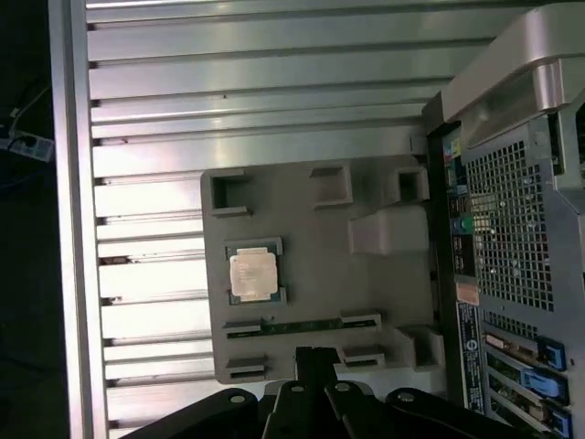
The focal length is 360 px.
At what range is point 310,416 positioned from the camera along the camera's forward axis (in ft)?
0.324

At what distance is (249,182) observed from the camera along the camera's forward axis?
34.8 cm

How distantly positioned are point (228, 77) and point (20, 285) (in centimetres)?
111.9

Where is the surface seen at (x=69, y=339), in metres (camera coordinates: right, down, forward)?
(-0.210, 0.109, 0.340)

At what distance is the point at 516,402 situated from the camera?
0.923 ft

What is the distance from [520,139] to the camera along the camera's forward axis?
234 mm

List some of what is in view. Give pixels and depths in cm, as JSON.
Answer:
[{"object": "cpu", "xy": [253, 275], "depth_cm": 33.0}, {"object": "grey moulded plastic holder", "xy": [320, 248], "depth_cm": 34.7}]

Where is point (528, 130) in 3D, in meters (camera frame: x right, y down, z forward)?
(0.149, -0.059, 0.225)

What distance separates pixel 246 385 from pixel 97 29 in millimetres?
378

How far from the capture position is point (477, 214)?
0.294 metres

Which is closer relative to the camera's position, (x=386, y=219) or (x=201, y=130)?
(x=386, y=219)

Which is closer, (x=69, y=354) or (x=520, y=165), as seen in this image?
(x=520, y=165)

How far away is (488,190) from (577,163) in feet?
0.233

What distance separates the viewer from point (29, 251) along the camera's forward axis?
110.1 cm

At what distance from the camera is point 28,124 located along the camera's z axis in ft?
3.614

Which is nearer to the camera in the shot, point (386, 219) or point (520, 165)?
point (386, 219)

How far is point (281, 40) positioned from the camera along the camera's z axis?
0.359m

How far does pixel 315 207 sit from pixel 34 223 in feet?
3.673
